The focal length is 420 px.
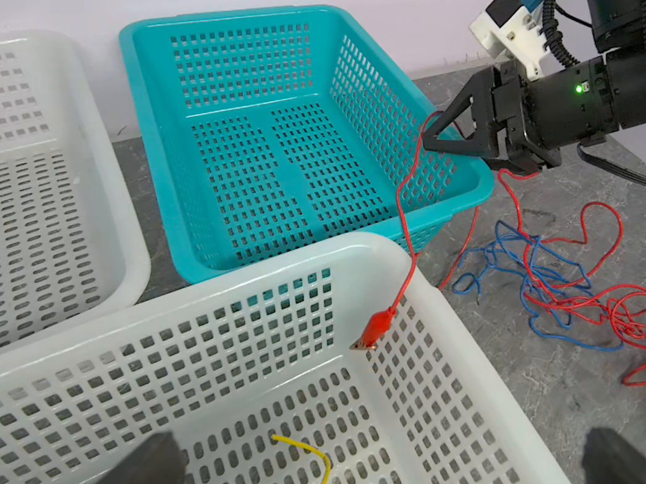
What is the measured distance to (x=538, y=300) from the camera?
15.57 inches

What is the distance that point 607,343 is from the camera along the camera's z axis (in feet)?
1.211

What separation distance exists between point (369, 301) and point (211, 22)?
0.366m

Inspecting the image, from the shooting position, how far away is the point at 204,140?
1.689 ft

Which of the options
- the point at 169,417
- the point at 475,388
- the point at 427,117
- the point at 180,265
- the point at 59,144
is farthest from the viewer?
the point at 59,144

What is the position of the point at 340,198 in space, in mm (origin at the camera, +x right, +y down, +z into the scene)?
(23, -46, 465)

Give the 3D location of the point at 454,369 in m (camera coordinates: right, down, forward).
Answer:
(0.081, 0.072, 0.248)

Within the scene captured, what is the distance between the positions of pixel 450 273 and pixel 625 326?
0.574 feet

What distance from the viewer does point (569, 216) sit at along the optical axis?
466 mm

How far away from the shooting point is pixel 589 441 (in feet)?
0.292

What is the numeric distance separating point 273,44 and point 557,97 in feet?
1.178

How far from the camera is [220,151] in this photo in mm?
504

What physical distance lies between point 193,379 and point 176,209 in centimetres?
10.9

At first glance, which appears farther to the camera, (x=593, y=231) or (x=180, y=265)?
(x=593, y=231)

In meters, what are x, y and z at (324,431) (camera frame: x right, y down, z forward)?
(0.004, 0.130, 0.315)

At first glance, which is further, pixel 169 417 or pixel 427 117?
pixel 427 117

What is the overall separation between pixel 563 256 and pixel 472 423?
0.888 feet

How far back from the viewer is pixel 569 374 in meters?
0.351

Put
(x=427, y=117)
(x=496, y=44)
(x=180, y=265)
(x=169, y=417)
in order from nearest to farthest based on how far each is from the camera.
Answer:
(x=180, y=265)
(x=169, y=417)
(x=496, y=44)
(x=427, y=117)

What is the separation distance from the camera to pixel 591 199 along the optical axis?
0.487m

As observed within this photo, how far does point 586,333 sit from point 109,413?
395mm

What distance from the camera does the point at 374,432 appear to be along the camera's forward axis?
1.041 ft

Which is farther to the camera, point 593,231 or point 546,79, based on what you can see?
point 593,231
